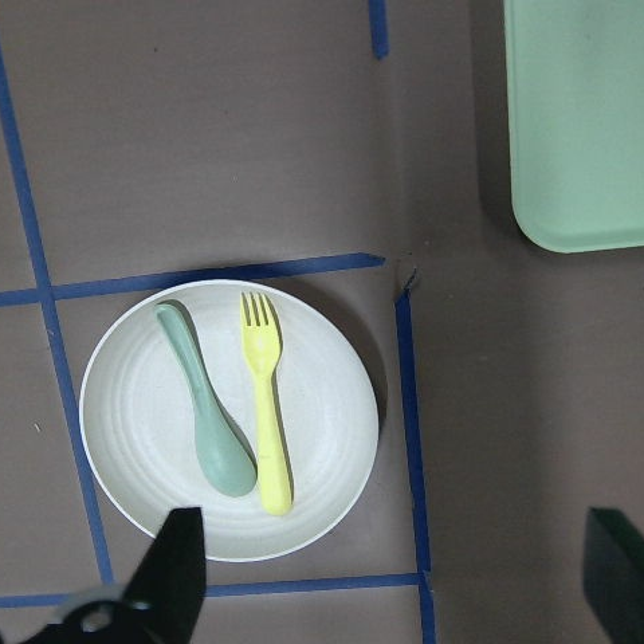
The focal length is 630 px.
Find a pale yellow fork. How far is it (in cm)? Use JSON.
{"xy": [266, 417], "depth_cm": 43.1}
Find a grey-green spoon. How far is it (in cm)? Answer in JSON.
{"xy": [208, 417], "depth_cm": 43.6}
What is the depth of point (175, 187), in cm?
40.9
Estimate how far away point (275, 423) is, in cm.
43.3
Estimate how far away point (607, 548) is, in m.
0.13
